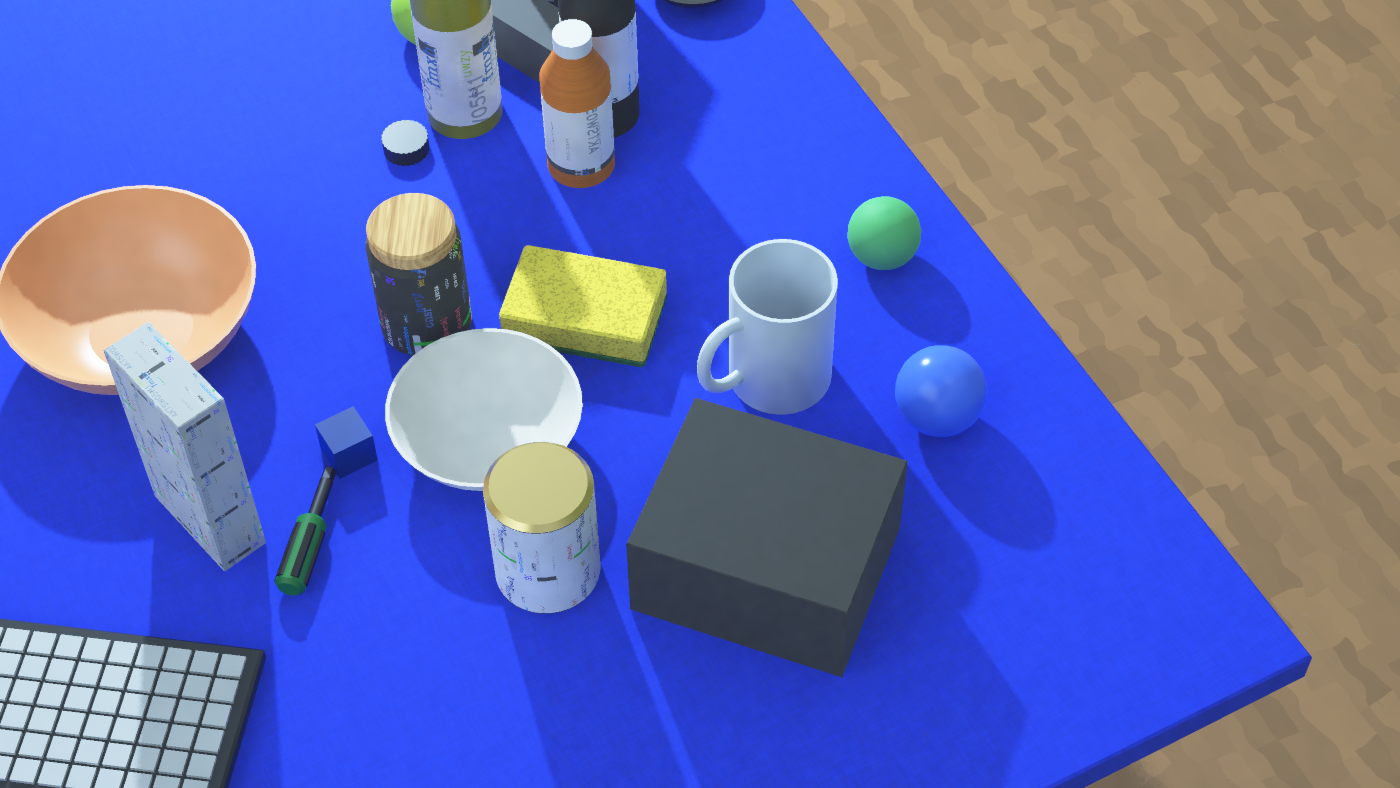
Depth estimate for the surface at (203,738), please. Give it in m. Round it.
Approximately 1.5 m.
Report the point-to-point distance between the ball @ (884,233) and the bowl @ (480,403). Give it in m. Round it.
Approximately 0.3 m.
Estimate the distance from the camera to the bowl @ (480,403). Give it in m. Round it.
Approximately 1.7 m.
